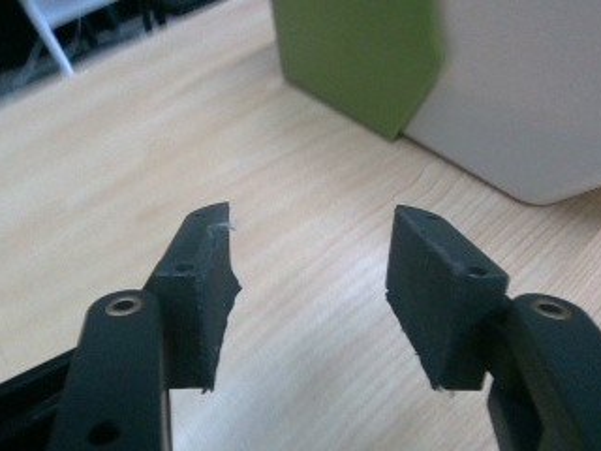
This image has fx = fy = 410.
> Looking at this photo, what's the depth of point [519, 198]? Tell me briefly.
Estimated at 22.5 centimetres.
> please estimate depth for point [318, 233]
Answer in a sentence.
I'd estimate 22.8 centimetres.
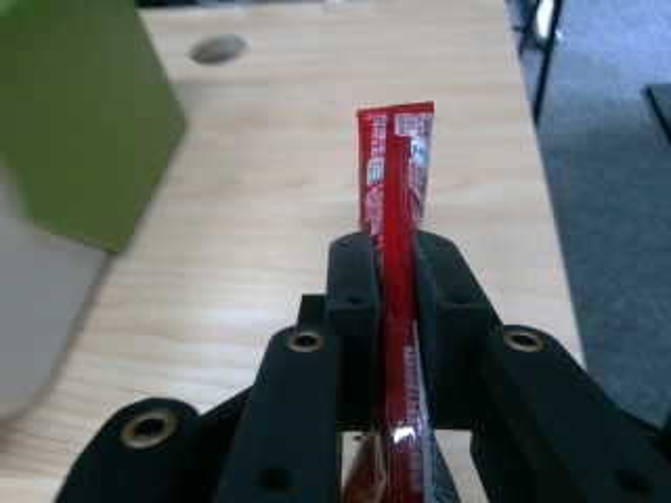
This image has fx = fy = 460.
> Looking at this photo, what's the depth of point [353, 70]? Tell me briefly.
Estimated at 35.7 centimetres.
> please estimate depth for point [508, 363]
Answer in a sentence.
I'd estimate 6.5 centimetres.
